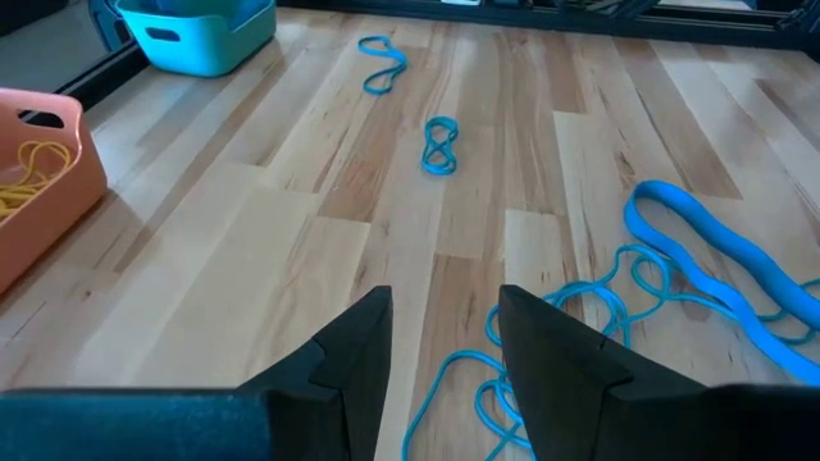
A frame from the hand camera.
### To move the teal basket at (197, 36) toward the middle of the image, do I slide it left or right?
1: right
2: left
1: right

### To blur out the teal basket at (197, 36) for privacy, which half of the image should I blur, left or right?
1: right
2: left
2: left

